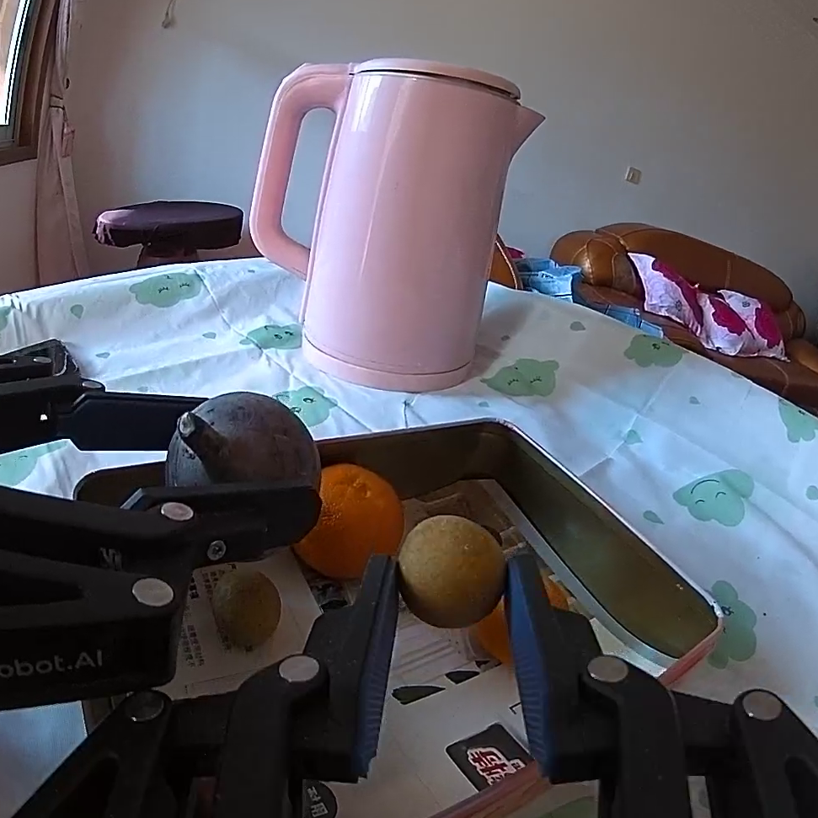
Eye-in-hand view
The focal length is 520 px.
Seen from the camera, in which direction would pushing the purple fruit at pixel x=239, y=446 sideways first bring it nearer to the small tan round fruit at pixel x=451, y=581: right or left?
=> Right.
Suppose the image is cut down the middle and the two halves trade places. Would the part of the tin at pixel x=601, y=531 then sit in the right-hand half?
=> No.
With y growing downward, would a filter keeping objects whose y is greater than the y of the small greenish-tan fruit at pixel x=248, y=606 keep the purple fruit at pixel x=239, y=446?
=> No.
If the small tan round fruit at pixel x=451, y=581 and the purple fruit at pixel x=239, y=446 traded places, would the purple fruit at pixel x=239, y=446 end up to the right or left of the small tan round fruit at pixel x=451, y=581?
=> Right.
